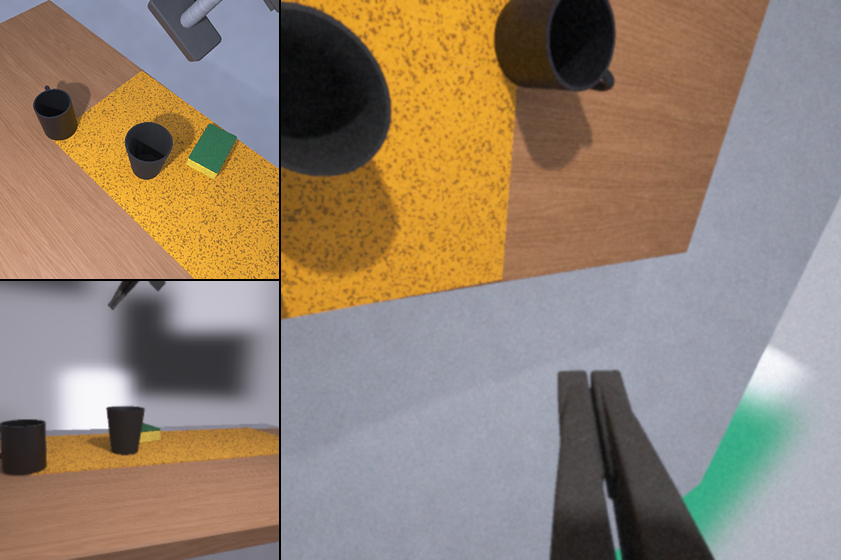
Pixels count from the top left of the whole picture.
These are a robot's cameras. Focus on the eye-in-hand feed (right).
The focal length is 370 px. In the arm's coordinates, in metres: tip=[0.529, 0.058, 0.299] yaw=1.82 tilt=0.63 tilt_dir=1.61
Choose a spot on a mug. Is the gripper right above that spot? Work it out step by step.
Mug: at (569, 44)
Where the gripper would land if it went straight down: (339, 159)
Gap right in the picture ≈ 0.227 m
Gap up in the picture ≈ 0.075 m
Picture right, in the arm's axes = (cos(yaw), sin(yaw)) = (cos(1.82), sin(1.82)) = (-0.247, 0.969)
Picture up, in the arm's axes = (-sin(yaw), cos(yaw)) = (-0.969, -0.247)
Move = gap right × picture right + gap up × picture up = 0.227 × (-0.247, 0.969) + 0.075 × (-0.969, -0.247) = (-0.129, 0.201) m
New position = tip + move = (0.529, 0.058) + (-0.129, 0.201) = (0.400, 0.259) m
Distance to move = √((-0.129)² + 0.201²) = 0.239 m
Lined up (within 0.02 m)? 0.239 ≥ 0.02, so no
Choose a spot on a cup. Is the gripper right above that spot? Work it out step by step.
Cup: at (301, 88)
Where the gripper would land if it went straight down: (339, 159)
Gap right in the picture ≈ -0.011 m
Gap up in the picture ≈ 0.052 m
Picture right, in the arm's axes = (cos(yaw), sin(yaw)) = (cos(1.82), sin(1.82)) = (-0.247, 0.969)
Picture up, in the arm's axes = (-sin(yaw), cos(yaw)) = (-0.969, -0.247)
Move = gap right × picture right + gap up × picture up = -0.011 × (-0.247, 0.969) + 0.052 × (-0.969, -0.247) = (-0.048, -0.024) m
New position = tip + move = (0.529, 0.058) + (-0.048, -0.024) = (0.481, 0.034) m
Distance to move = √((-0.048)² + (-0.024)²) = 0.054 m
Lined up (within 0.02 m)? 0.054 ≥ 0.02, so no
